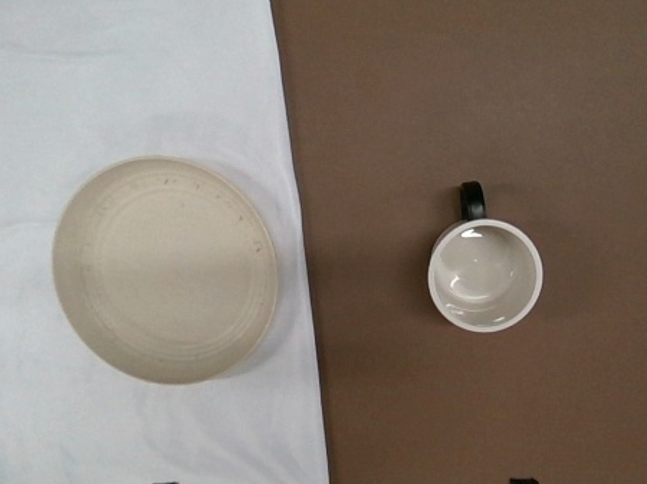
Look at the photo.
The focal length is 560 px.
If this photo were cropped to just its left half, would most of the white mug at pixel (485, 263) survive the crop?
No

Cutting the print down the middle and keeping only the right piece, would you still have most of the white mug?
Yes

